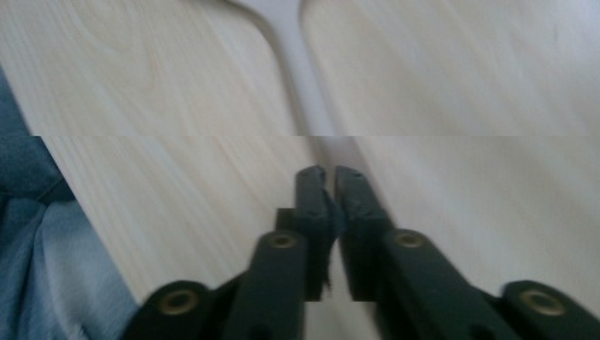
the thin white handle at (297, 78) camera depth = 7 in
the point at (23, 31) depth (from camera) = 7 in
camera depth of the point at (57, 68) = 7 in
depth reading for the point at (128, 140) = 6 in
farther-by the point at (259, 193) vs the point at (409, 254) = 4 in
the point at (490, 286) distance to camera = 6 in
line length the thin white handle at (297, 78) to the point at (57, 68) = 5 in
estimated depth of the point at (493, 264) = 6 in
